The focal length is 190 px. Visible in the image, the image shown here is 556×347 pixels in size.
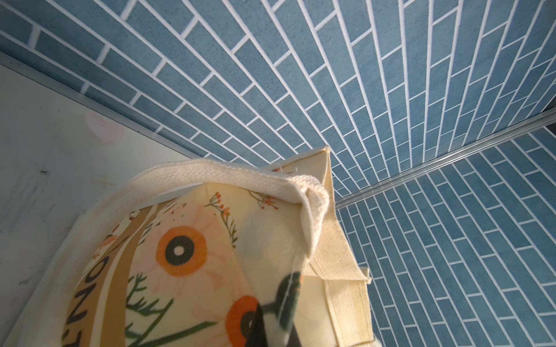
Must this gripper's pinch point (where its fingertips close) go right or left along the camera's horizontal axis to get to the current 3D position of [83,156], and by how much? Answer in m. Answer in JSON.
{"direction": "left", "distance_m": 0.272}

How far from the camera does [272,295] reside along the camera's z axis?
7.8cm

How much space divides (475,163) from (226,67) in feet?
2.892

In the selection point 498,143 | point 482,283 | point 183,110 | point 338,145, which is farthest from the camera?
point 498,143

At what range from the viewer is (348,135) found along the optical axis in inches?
20.95

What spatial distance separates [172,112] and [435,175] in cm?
90.1

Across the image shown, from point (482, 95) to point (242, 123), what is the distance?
600 millimetres

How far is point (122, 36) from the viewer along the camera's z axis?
0.268m

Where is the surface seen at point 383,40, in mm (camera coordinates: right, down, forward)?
(189, -232, 328)

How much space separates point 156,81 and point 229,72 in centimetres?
12.3

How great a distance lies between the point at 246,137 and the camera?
46.8 cm

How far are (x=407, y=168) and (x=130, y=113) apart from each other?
0.891 m

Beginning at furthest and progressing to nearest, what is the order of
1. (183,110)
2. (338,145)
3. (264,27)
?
(338,145) → (183,110) → (264,27)

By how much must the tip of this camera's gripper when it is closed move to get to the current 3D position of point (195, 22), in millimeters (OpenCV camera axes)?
(-105, -262, 172)

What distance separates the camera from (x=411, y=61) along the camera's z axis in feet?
1.219

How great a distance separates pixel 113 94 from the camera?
1.093 ft

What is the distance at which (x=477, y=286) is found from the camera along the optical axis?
23.70 inches

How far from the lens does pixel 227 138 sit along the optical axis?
18.13 inches

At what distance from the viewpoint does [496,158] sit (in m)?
0.661

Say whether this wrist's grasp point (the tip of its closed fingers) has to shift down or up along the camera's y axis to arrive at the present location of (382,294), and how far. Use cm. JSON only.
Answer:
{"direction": "down", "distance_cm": 33.2}

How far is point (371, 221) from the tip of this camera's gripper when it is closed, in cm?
84.2

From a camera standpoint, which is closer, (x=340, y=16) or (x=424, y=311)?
(x=340, y=16)

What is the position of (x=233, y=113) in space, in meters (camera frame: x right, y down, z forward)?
(-0.081, -0.141, 0.405)

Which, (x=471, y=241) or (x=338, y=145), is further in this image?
(x=471, y=241)

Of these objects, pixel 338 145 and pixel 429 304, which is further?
pixel 429 304

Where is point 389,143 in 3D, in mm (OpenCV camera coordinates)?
(362, -122, 595)

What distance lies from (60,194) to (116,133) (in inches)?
4.94
